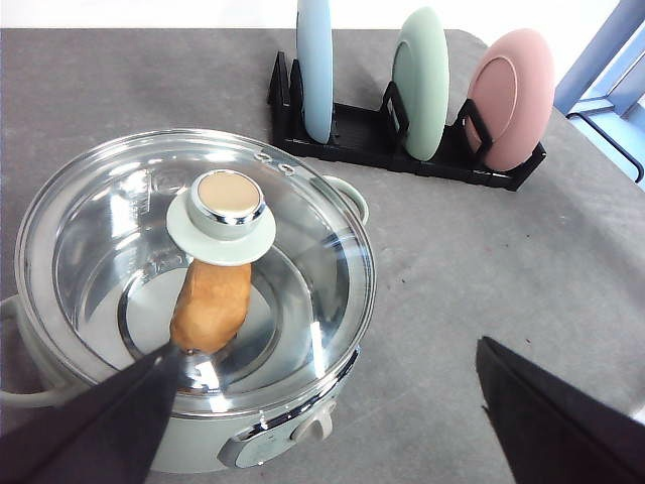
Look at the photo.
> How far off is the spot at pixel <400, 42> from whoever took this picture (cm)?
64.6 cm
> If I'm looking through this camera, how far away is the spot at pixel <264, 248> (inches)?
12.0 in
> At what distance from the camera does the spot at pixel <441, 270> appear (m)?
0.593 m
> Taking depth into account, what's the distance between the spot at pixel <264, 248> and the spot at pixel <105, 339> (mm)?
165 mm
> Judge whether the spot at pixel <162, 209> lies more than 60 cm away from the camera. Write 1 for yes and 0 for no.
0
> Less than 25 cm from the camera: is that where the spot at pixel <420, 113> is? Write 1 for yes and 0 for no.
0
